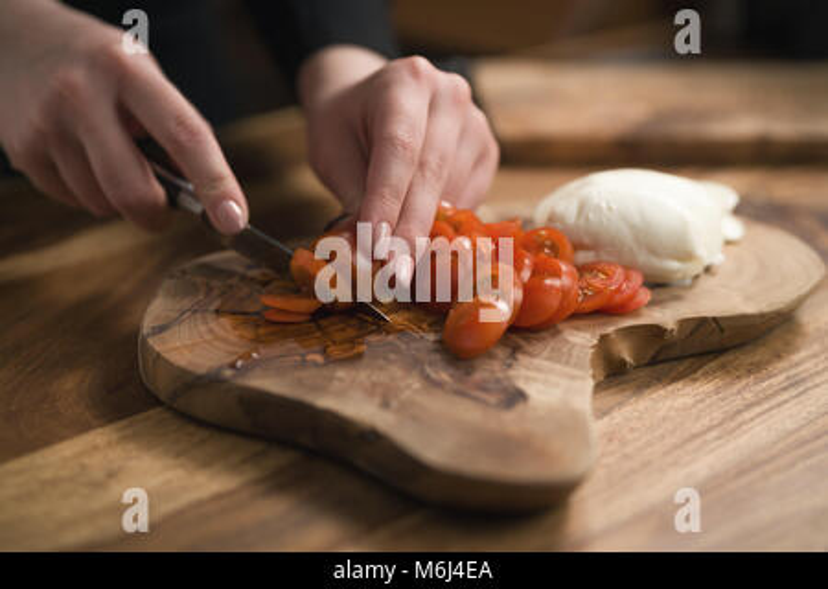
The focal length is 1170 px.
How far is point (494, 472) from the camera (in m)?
0.426
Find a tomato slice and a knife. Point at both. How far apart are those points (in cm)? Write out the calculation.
Tomato slice: pixel (565, 286), depth ≈ 50.5 cm
Knife: pixel (243, 238), depth ≈ 55.0 cm
Gap across the image ≈ 14.8 cm
Depth gap = 55.0 − 50.5 = 4.5 cm
Total distance = √(gap across the image² + depth gap²) = √(14.8² + 4.5²) = 15.5 cm
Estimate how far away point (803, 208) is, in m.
0.692
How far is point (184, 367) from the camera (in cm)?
48.5
